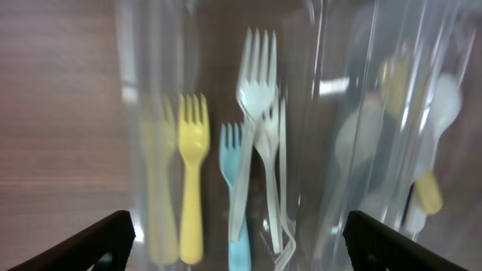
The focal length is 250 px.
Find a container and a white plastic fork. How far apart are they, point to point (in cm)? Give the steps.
Container: at (369, 52), depth ≈ 20.5 cm
White plastic fork: at (257, 82), depth ≈ 20.3 cm
Offset in the image plane ≈ 9.9 cm
Depth offset = 20.5 - 20.3 = 0.2 cm
Total distance = √(offset in the image plane² + depth offset²) = √(9.9² + 0.2²) = 9.9 cm
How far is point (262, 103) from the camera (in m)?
0.207
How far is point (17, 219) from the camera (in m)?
0.213
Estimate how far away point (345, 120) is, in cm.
21.8
